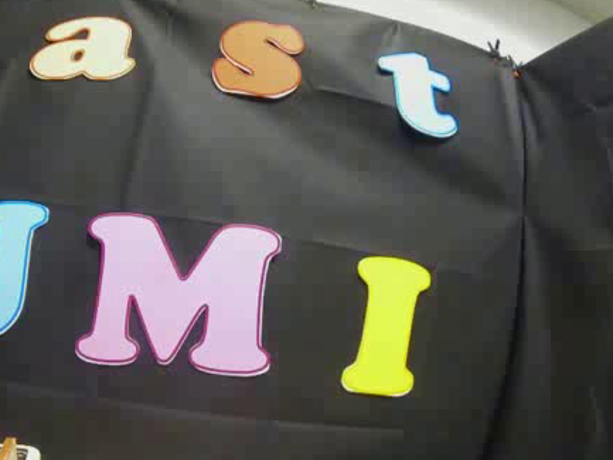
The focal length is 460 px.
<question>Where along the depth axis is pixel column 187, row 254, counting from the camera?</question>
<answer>Pixel column 187, row 254 is at a depth of 30.2in.</answer>
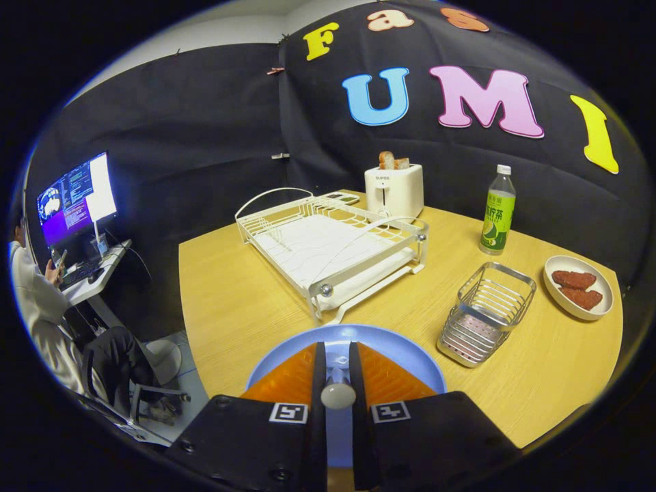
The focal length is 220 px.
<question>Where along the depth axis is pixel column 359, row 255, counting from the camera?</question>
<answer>Pixel column 359, row 255 is at a depth of 16.5in.</answer>
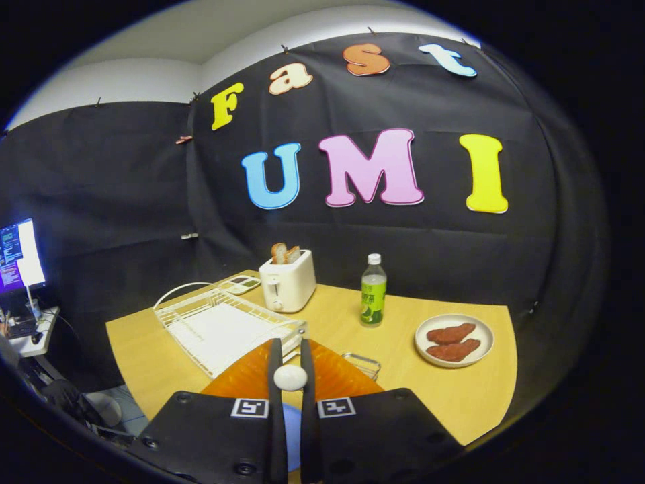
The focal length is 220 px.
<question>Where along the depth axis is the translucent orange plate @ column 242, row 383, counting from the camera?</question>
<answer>The translucent orange plate @ column 242, row 383 is at a depth of 3.0in.</answer>
